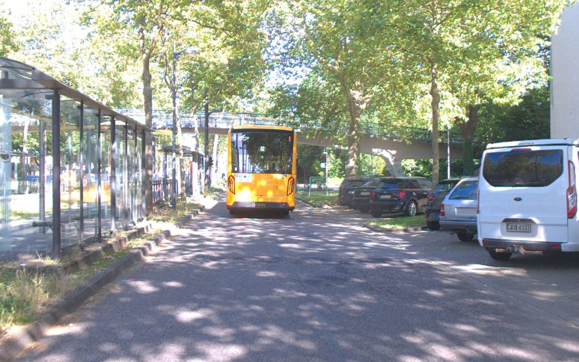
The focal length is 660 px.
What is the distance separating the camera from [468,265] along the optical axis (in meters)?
11.7

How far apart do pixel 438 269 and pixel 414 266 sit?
1.67 feet

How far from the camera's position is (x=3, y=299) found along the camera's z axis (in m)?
6.25

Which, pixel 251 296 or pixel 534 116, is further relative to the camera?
pixel 534 116

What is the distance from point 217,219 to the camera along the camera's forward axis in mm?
23454

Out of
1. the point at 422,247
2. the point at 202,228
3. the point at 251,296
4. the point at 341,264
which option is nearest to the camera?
the point at 251,296

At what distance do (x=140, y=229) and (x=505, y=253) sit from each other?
26.4ft

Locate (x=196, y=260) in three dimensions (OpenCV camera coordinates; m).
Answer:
(-1.73, 1.40, 12.23)

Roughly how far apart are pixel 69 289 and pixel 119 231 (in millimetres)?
6116

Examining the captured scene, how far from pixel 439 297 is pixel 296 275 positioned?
256 cm

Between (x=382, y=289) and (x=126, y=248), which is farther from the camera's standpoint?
(x=126, y=248)

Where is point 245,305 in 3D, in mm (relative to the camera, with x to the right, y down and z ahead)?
(-529, 1428, 7968)

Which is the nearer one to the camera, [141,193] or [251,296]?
[251,296]

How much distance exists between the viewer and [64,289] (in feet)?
25.2

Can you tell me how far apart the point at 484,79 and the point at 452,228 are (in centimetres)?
1020

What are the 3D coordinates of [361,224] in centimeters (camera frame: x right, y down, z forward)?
(237, 136, 2194)

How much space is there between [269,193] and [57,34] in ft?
96.3

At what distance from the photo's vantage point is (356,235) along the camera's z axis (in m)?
18.2

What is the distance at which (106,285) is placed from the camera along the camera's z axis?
898cm

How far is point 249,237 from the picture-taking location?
16842 mm

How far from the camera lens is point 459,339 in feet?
21.4

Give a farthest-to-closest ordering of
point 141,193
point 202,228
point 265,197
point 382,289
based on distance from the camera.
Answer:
point 265,197 → point 202,228 → point 141,193 → point 382,289

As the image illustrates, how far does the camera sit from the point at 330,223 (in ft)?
73.9
